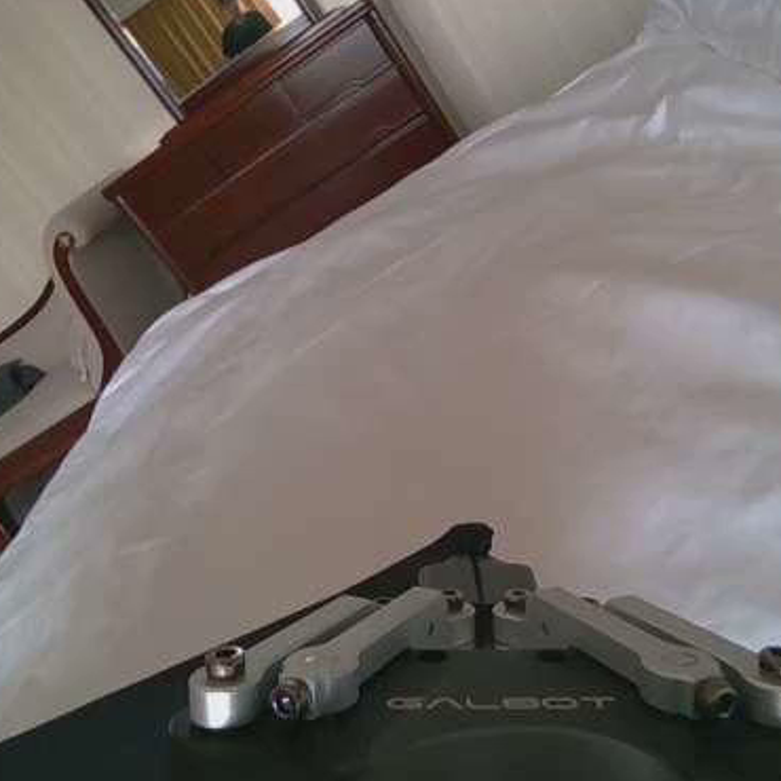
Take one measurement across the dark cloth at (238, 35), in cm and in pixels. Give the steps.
Real size ≈ 18.9 cm
Edges: (223, 47), (263, 17)
Size in the image = √((263 - 223)² + (47 - 17)²) = 50 px
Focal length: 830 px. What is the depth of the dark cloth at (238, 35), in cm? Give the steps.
Depth = focal length × real size / size in the image = 830 × 18.9 / 50 = 313.7 cm
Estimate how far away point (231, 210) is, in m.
2.937
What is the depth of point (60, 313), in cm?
352.5
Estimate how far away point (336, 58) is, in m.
2.693
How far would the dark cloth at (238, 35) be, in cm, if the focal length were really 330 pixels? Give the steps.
Depth = focal length × real size / size in the image = 330 × 18.9 / 50 = 124.7 cm
